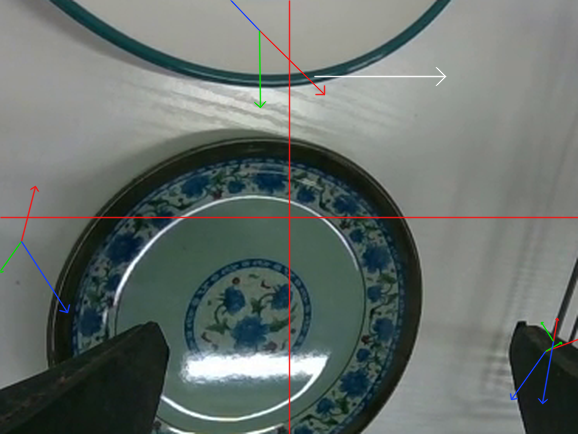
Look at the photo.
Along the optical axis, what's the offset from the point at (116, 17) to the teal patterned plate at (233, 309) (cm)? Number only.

3.9

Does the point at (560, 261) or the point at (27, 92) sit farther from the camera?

point at (560, 261)

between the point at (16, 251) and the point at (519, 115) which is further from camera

point at (519, 115)

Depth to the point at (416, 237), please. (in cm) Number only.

27.6

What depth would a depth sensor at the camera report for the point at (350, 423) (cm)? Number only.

27.0

